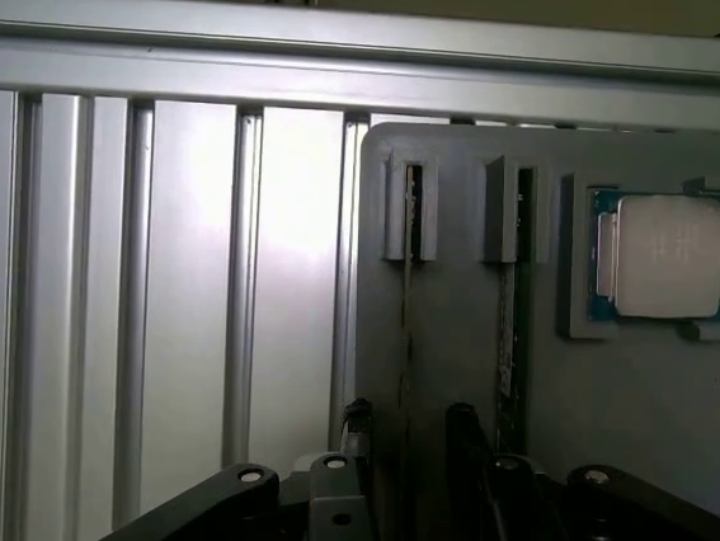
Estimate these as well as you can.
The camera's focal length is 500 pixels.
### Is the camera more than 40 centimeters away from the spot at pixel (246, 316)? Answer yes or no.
No.

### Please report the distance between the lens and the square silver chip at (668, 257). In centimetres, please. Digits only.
16.7

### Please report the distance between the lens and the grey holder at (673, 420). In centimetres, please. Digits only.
18.1

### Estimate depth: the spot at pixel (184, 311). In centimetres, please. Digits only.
18.3

